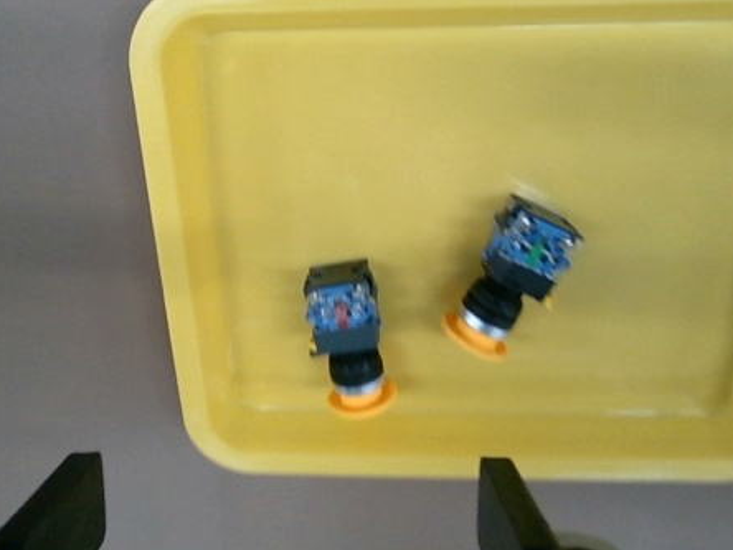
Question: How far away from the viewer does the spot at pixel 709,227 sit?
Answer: Looks like 32.9 centimetres.

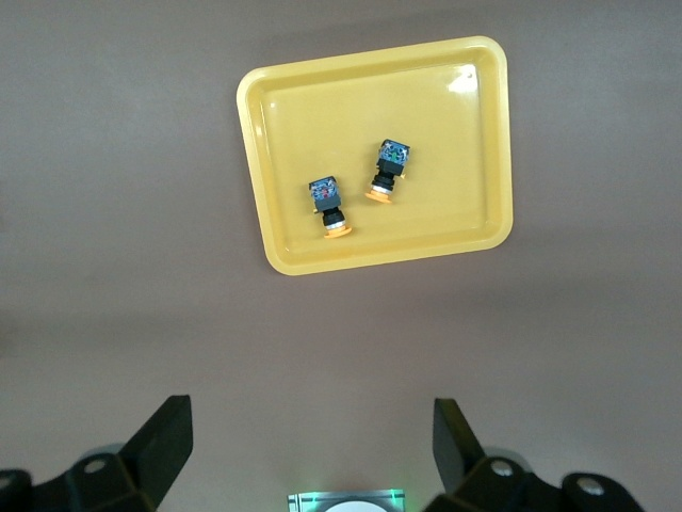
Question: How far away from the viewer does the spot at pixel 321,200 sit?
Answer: Looks like 53.2 centimetres.

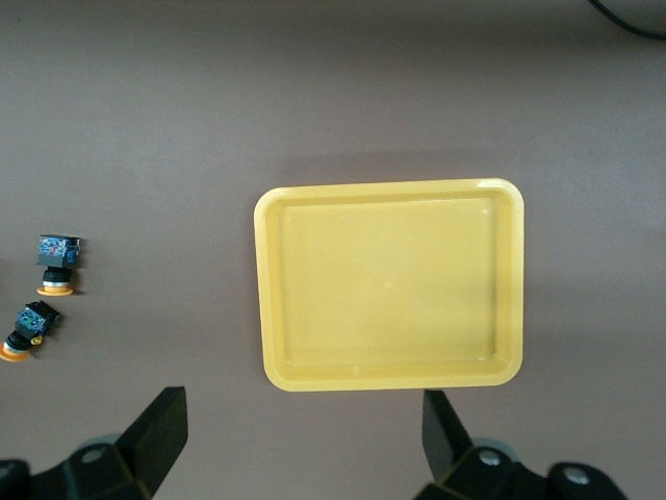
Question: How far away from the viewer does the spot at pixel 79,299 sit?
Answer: Looks like 55.0 centimetres.

